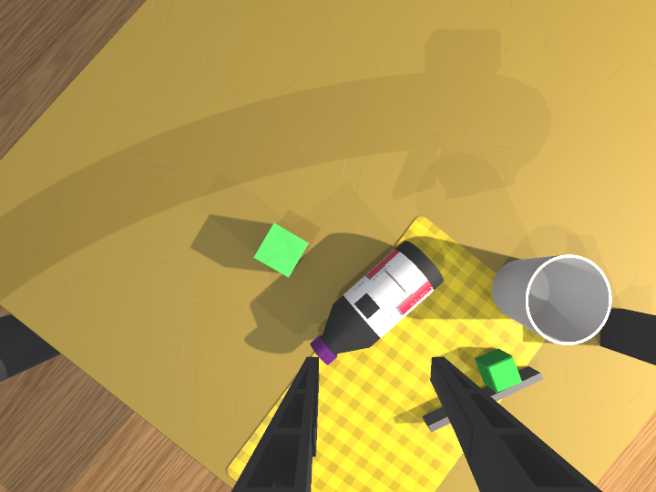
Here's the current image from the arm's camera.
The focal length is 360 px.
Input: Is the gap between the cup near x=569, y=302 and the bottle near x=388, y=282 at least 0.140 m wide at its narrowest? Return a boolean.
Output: False
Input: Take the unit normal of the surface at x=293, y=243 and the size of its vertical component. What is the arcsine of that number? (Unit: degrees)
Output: Around 90 deg.
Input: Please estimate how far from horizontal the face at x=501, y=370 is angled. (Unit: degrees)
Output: Around 0 deg.
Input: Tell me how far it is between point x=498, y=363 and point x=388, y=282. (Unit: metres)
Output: Around 0.162 m.
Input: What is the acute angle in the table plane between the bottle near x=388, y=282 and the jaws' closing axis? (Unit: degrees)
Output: Around 41 deg.
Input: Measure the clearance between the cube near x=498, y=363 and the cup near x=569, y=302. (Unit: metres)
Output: Around 0.036 m.
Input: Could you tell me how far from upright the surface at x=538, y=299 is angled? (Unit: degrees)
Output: Around 90 deg.
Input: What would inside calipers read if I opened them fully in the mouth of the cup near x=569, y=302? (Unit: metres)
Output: Around 0.083 m.
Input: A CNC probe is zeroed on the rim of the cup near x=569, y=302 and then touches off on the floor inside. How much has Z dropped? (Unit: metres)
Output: Around 0.075 m.
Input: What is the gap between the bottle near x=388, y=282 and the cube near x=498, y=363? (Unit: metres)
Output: Around 0.105 m.
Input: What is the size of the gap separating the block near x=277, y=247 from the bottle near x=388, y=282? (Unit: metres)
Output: Around 0.056 m.
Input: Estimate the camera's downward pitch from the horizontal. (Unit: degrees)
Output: Around 86 deg.
